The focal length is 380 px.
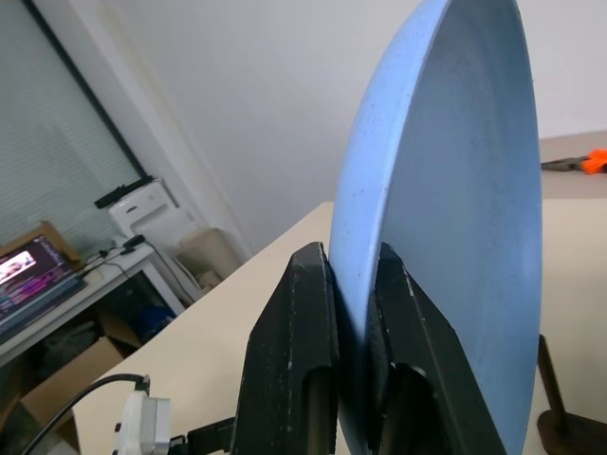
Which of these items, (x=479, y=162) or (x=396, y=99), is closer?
(x=396, y=99)

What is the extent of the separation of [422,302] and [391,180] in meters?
0.02

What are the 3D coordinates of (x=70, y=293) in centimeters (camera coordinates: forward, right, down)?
(113.7, -70.1, 20.3)

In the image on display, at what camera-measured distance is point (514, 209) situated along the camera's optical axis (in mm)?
196

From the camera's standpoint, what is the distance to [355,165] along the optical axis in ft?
0.25

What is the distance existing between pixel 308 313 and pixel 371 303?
0.01 meters

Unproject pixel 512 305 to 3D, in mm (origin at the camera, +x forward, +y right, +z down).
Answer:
(188, 108, 40)

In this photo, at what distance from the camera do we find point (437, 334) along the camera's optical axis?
0.06 m

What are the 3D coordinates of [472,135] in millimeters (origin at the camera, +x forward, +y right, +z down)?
(165, 77, -41)

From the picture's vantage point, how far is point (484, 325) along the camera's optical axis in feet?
0.57

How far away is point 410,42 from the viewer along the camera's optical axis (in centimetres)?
7.8

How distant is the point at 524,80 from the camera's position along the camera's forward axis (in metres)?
0.17

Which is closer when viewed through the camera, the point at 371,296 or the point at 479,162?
the point at 371,296

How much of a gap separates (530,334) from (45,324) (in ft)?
4.04

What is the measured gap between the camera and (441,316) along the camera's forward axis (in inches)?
2.60

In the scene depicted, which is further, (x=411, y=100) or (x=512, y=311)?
(x=512, y=311)

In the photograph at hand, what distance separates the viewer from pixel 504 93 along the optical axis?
0.546ft

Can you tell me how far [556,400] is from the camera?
23.0cm

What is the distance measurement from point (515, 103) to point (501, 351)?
116mm

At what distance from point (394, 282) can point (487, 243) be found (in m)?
0.13
